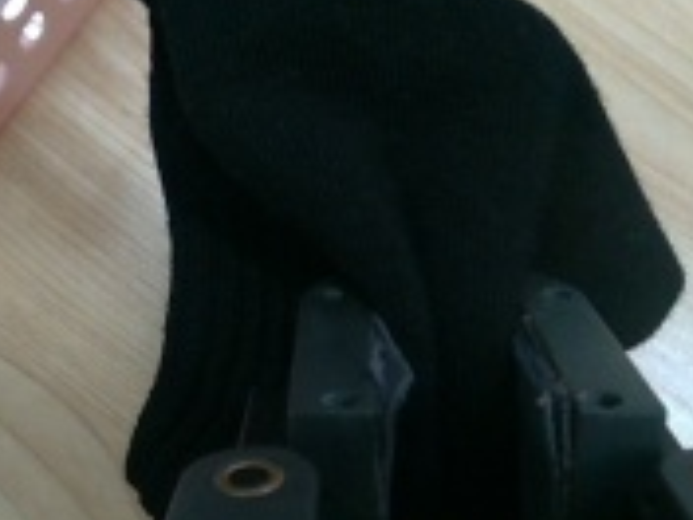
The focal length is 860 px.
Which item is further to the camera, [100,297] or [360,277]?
[100,297]

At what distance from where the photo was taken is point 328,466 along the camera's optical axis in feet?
0.250

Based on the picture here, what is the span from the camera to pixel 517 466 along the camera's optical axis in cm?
9.0

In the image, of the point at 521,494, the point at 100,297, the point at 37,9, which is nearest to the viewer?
the point at 521,494

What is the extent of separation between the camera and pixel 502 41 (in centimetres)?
10.9

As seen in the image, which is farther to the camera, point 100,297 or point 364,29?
point 100,297

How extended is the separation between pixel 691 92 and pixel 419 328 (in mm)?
174

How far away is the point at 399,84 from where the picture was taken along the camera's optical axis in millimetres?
105

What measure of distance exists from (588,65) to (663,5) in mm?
28

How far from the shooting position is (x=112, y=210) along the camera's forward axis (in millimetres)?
223

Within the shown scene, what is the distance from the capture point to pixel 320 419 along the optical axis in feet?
0.248

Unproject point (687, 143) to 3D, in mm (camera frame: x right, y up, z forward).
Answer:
(94, 32, 234)

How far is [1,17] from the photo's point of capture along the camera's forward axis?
18.7cm

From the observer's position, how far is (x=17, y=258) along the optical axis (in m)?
0.220

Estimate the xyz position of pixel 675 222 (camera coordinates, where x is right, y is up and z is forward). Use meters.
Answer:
(0.089, 0.010, 0.231)

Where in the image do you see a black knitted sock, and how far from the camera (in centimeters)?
(376,116), 10.5 centimeters

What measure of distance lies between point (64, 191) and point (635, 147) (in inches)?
6.00
